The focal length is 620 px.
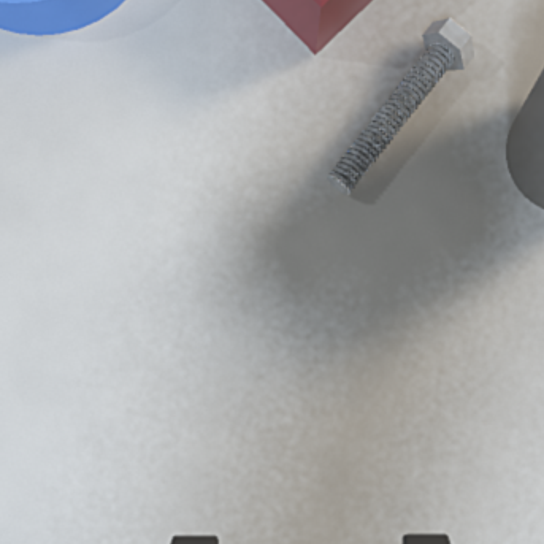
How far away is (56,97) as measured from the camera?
0.267m

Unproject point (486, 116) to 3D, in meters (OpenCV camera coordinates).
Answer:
(0.090, -0.065, 0.263)

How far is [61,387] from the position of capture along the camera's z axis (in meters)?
0.253

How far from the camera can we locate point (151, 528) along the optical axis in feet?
0.807

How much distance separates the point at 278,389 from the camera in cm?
25.2

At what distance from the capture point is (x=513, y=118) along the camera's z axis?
0.263 metres

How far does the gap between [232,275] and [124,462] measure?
0.287 feet

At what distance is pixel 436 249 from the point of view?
257mm

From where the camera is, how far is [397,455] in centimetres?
24.8

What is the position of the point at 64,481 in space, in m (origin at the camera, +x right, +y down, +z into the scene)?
(-0.084, 0.084, 0.249)

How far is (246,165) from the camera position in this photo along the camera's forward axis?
0.263 metres
